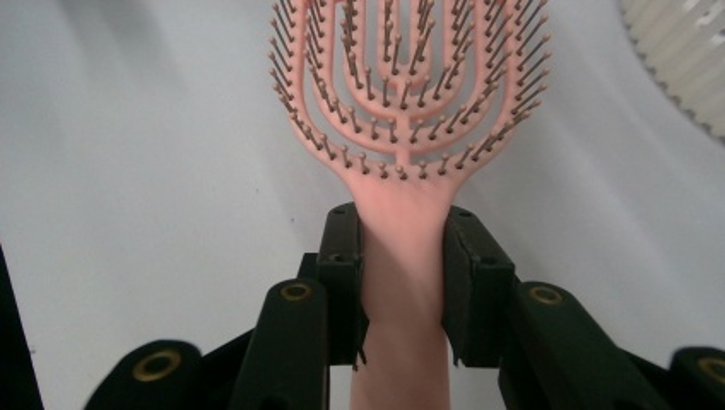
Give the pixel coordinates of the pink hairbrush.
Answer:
[409, 94]

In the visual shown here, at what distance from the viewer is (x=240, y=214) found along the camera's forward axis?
16.6 centimetres

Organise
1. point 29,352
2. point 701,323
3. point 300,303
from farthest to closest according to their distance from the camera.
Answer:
1. point 29,352
2. point 701,323
3. point 300,303

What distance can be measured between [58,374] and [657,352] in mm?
241

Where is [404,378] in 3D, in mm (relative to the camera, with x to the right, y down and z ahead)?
(10, 39, 84)

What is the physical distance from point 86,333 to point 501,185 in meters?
0.191

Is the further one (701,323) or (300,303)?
(701,323)

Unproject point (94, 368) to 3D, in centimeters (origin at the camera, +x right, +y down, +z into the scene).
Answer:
(-11.4, 7.0, 15.8)

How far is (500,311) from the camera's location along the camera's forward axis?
72mm

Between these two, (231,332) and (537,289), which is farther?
(231,332)

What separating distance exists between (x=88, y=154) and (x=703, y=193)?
0.274 meters

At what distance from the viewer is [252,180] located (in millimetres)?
169

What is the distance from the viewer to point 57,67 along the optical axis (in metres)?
0.197

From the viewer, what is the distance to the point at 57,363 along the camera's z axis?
16.0cm

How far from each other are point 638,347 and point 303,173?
0.148m

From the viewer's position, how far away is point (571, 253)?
146mm

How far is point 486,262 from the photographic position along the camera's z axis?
73 mm

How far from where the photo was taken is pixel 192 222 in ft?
0.551
